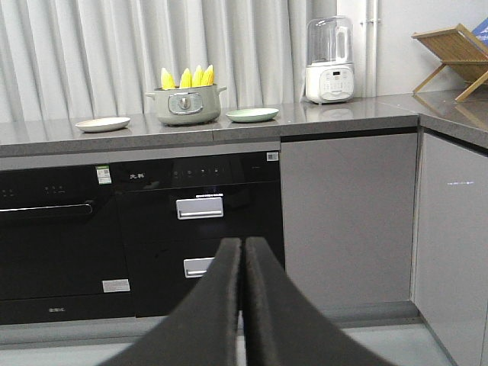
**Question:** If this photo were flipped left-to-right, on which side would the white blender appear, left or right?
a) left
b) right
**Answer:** a) left

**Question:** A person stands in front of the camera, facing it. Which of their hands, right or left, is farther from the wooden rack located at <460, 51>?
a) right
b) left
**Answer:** a) right

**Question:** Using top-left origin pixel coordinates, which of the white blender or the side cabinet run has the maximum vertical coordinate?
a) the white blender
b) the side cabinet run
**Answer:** b) the side cabinet run

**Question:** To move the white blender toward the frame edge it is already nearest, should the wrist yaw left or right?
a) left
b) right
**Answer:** a) left

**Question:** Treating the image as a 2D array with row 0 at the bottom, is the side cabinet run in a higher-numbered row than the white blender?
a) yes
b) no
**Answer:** b) no

